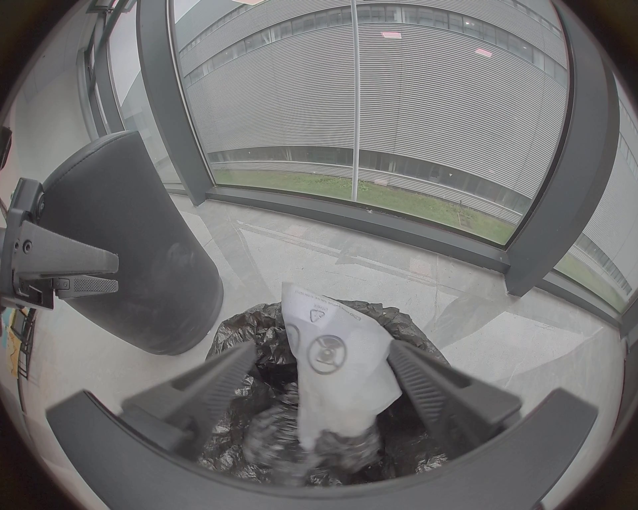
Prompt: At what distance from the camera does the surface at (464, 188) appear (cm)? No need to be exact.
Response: 39 centimetres

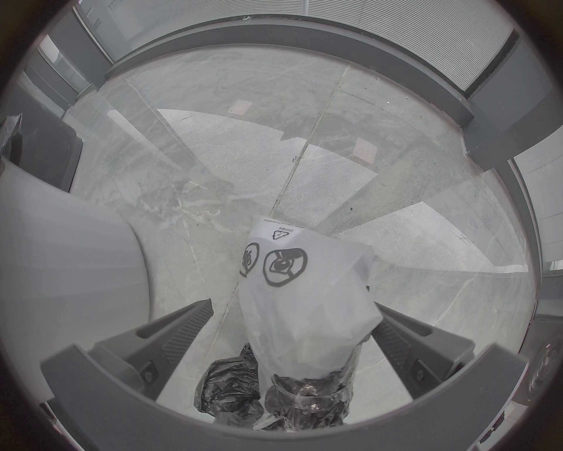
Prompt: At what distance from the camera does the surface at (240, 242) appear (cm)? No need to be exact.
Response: 16 centimetres

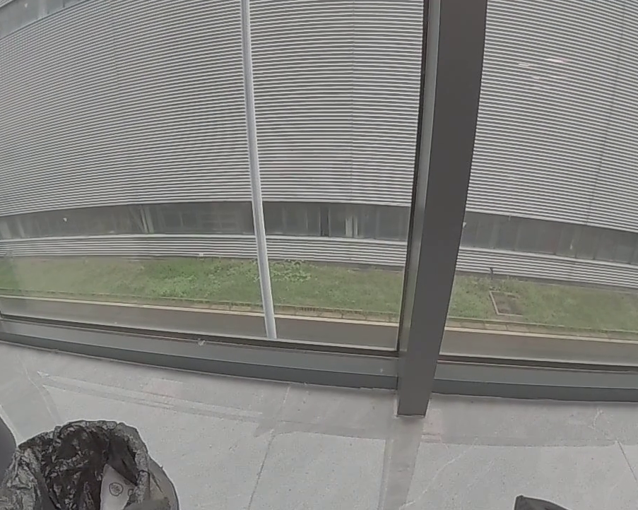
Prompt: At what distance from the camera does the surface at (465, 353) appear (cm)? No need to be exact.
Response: 83 centimetres

